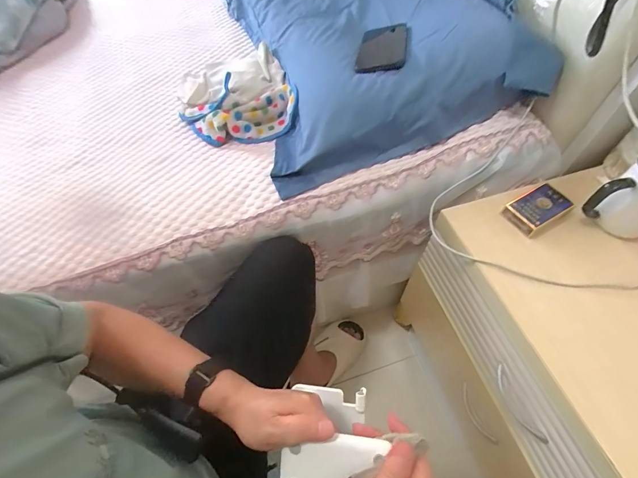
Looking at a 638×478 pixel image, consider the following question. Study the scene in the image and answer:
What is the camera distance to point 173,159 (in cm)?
58.3

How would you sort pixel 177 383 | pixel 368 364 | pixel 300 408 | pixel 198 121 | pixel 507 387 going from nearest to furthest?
pixel 300 408
pixel 177 383
pixel 507 387
pixel 198 121
pixel 368 364

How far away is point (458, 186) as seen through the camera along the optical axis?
0.531 metres

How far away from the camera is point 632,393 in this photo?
15.29 inches

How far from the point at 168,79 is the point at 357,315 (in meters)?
0.761

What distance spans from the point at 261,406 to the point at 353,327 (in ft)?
1.824

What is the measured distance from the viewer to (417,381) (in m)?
0.812

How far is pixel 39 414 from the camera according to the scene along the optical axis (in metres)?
0.220

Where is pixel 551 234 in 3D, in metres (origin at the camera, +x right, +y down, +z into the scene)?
(0.341, -0.007, 0.478)

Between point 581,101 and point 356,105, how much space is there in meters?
0.342

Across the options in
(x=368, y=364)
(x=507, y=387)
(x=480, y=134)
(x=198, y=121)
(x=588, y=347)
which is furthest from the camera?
(x=368, y=364)

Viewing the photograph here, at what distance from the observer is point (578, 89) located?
1.605ft

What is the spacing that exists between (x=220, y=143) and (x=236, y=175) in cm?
9.4

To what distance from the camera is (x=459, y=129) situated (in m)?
0.528

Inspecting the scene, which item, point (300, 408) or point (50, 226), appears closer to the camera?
point (300, 408)

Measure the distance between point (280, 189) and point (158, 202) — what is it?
19.8cm

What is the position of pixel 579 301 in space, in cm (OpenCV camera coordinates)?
(34.4, 8.3, 43.0)

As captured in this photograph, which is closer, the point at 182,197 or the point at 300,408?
the point at 300,408

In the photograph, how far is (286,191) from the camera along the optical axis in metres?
0.514

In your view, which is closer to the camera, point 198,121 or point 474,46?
point 474,46

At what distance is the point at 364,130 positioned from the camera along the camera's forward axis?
0.505m

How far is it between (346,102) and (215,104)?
249mm

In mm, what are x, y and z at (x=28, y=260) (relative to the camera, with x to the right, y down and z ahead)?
(-437, 33, 478)
